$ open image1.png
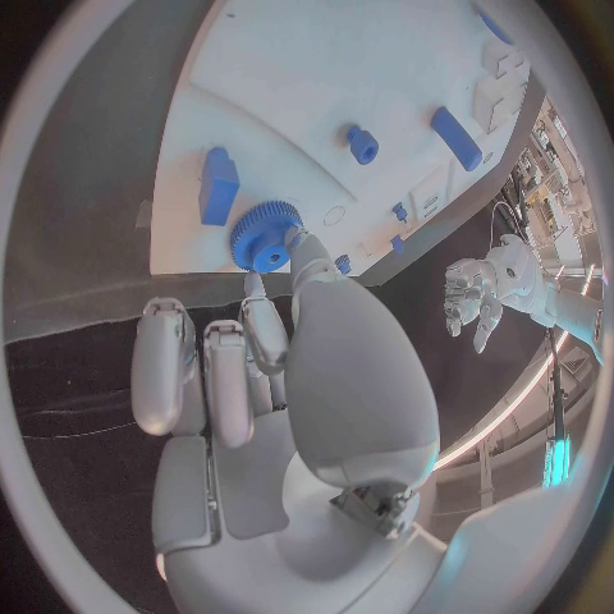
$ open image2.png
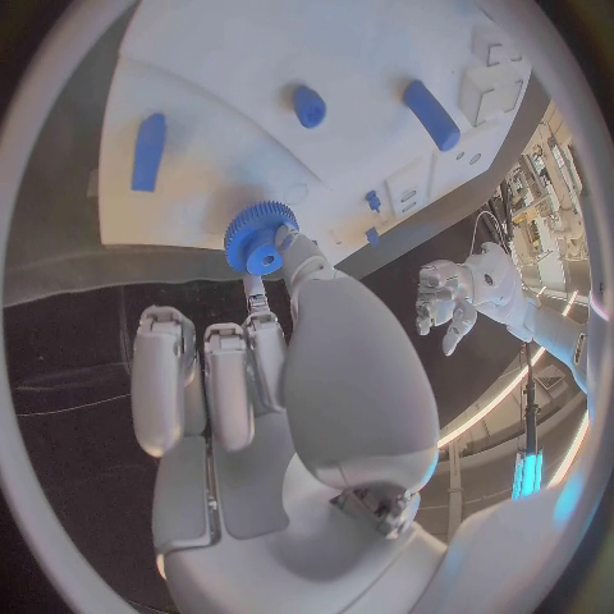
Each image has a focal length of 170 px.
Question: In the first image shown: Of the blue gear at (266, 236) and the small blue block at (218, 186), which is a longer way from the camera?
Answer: The blue gear.

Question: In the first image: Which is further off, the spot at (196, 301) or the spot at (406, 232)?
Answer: The spot at (406, 232).

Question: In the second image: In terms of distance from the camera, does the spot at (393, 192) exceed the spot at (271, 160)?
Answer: Yes.

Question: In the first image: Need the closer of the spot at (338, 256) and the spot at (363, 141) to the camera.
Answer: The spot at (363, 141).

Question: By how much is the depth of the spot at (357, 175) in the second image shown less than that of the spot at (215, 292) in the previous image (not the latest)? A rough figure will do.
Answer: 3 centimetres.

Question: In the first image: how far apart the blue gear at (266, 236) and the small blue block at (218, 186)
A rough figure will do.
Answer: 6 centimetres.

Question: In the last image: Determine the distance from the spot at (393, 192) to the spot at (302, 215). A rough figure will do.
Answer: 12 centimetres.

